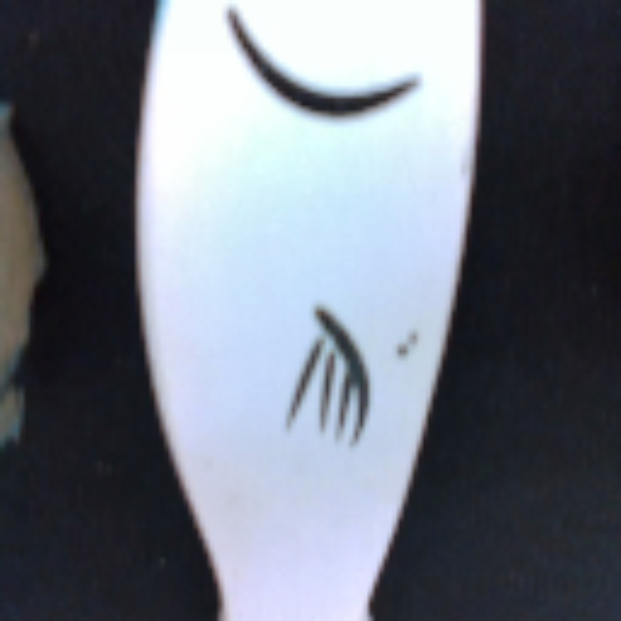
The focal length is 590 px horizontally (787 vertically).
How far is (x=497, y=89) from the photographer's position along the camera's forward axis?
0.07 metres

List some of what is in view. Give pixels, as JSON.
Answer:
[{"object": "fish", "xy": [312, 293]}]

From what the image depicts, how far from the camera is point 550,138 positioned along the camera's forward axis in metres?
0.07

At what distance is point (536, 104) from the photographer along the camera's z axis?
0.238ft

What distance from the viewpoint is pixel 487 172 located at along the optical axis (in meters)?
0.07

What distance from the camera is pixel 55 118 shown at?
72 mm
